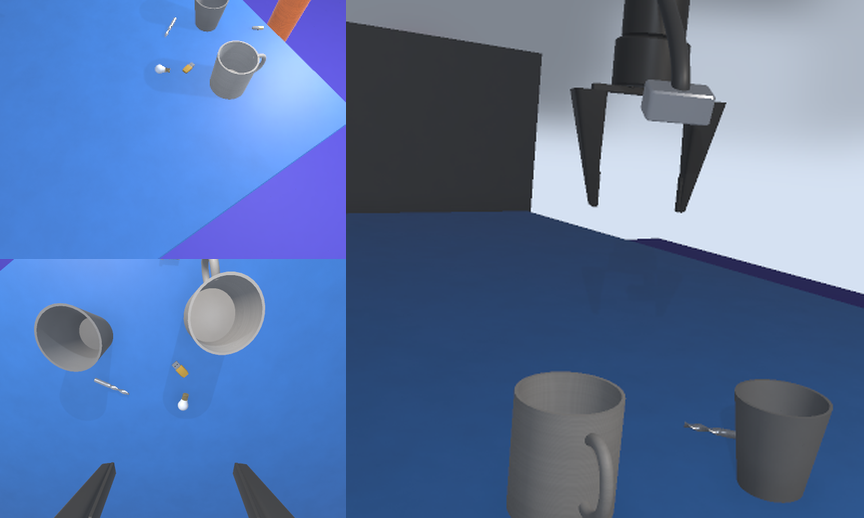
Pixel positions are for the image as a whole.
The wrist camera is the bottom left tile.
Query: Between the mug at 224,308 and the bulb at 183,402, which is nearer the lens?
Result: It's the mug.
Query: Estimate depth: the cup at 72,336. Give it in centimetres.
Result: Close to 28.3 cm.
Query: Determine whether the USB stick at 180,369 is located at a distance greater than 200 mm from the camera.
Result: yep
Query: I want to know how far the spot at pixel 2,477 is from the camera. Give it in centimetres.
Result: Somewhere near 44.2 cm.
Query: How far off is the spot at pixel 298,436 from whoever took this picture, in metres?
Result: 0.384 m or so.
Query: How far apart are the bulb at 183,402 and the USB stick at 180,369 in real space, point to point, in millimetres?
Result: Roughly 64 mm in a straight line.
